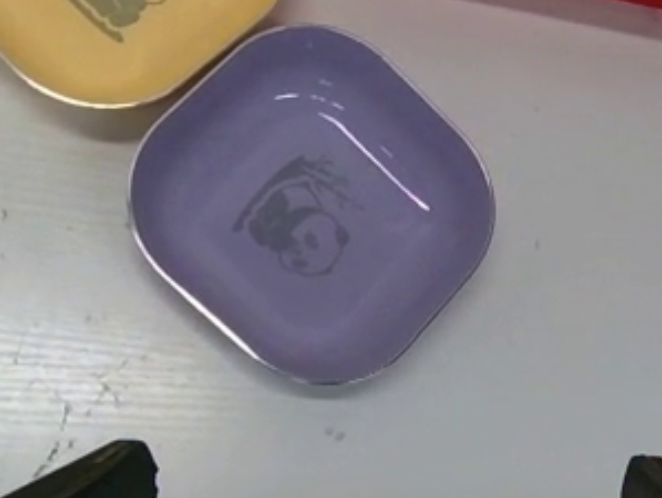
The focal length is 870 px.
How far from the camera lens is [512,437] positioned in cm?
41.5

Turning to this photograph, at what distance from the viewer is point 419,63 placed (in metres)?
0.45

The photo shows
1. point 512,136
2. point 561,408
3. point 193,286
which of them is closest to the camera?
point 193,286

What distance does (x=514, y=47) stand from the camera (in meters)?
0.47

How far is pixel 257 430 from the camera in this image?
0.39 m

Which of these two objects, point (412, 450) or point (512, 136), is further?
point (512, 136)

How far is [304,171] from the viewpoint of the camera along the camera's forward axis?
0.42 m

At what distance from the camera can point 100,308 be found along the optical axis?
0.39m

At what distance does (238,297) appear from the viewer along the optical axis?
0.40m

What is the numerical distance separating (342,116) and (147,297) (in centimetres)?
12.6

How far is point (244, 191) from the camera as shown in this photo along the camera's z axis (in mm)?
416

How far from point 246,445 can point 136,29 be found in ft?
0.65

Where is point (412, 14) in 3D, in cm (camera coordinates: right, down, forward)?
(4.3, -11.8, 45.8)

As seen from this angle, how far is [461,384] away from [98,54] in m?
0.23

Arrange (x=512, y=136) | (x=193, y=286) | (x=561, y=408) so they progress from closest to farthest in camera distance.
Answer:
(x=193, y=286), (x=561, y=408), (x=512, y=136)

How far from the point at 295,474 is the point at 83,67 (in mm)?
207

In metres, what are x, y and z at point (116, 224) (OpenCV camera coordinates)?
(-0.095, -0.010, 0.404)

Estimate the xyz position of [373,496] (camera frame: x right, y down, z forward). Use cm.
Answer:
(1.9, 11.5, 39.5)

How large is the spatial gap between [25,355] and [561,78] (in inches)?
11.77

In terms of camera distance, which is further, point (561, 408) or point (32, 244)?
point (561, 408)

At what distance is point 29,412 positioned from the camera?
1.237 ft

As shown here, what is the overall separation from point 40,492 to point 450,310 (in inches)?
12.70

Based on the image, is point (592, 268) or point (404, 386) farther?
point (592, 268)
